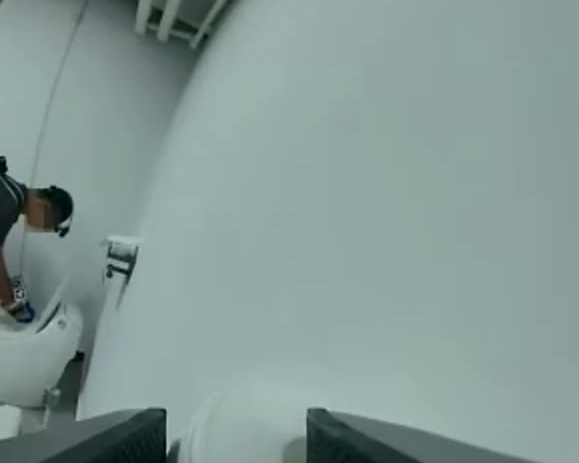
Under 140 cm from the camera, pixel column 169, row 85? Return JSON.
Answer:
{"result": false}
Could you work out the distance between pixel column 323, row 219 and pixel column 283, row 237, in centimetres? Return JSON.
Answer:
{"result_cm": 5}
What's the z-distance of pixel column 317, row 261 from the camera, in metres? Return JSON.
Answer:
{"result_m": 0.23}
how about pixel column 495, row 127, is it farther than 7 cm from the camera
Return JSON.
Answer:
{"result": true}
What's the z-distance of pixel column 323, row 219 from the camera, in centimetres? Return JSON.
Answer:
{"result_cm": 24}
